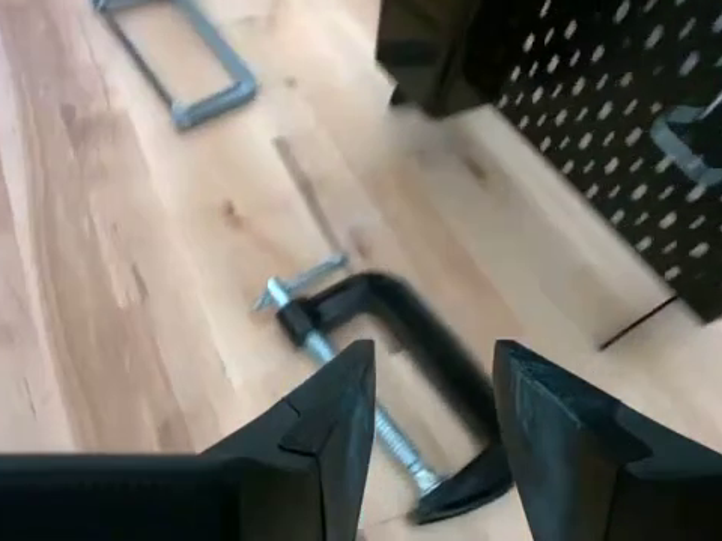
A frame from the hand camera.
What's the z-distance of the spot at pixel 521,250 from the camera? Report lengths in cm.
34.5 cm
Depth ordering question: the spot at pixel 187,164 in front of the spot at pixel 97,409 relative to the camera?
no
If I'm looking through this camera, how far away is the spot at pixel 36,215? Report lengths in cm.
33.0 cm
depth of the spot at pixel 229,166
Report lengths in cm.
36.5 cm
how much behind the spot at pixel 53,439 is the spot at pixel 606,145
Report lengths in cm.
5.5 cm
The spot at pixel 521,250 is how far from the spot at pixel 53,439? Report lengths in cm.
30.5 cm
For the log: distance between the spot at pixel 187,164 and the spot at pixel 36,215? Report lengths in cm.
10.1 cm
